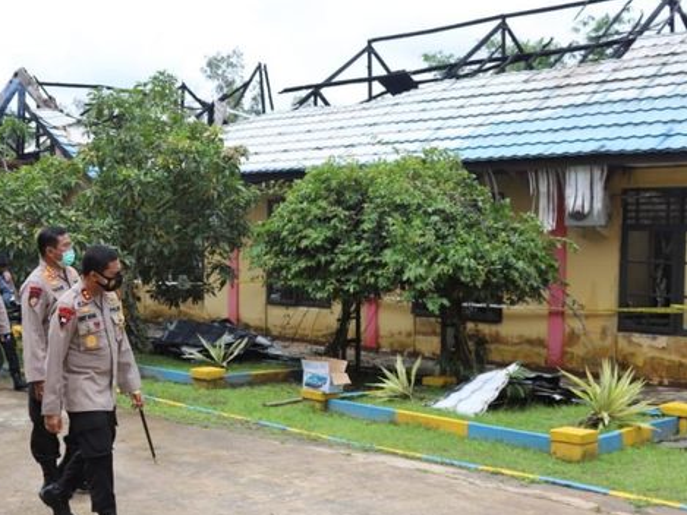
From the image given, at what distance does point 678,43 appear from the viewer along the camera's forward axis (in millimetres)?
14421

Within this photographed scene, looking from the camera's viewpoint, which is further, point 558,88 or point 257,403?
point 558,88

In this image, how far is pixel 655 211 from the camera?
1229cm

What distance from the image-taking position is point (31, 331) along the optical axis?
5.92m

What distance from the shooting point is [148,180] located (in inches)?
485

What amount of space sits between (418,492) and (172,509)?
1719 millimetres

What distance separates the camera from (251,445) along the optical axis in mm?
8340

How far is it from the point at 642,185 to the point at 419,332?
12.8 feet

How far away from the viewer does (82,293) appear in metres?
5.38

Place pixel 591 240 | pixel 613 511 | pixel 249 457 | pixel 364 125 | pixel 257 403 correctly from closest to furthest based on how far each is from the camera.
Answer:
pixel 613 511, pixel 249 457, pixel 257 403, pixel 591 240, pixel 364 125

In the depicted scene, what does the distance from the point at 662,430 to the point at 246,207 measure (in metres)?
6.42

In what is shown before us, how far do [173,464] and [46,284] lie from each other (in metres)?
2.11

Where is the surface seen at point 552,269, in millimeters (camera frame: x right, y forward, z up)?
(2293, 11159, -137)

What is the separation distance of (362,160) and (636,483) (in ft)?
26.4

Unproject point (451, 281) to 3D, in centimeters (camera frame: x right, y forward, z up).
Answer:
(114, 1069, -26)

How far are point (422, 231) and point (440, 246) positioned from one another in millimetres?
258

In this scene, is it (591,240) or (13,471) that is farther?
(591,240)

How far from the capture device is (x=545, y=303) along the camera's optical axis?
1255 centimetres

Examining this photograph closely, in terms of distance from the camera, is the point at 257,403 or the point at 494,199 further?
the point at 494,199

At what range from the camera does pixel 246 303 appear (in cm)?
1692

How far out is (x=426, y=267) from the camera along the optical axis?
10.3 m

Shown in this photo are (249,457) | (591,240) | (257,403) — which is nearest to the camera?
(249,457)

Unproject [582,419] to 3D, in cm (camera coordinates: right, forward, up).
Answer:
(213, 911, -145)
